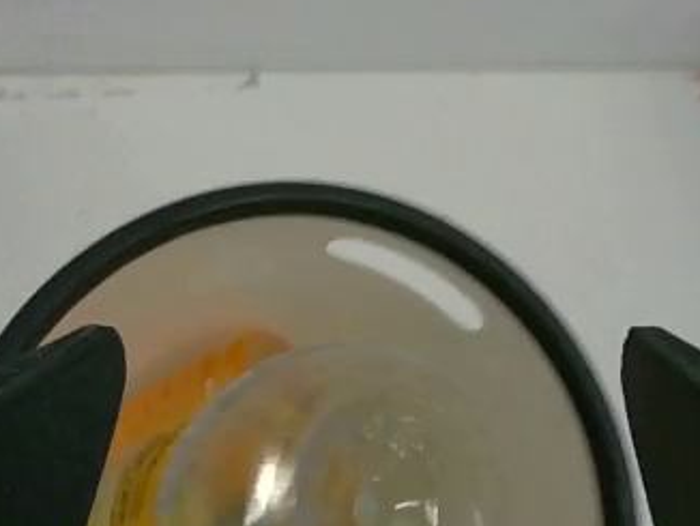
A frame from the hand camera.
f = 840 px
> Which of the bin located at (580, 370) or the spot at pixel (16, 74) is the shorter distance from the camera? Don't guess: give unknown if it isn't shown.
bin located at (580, 370)
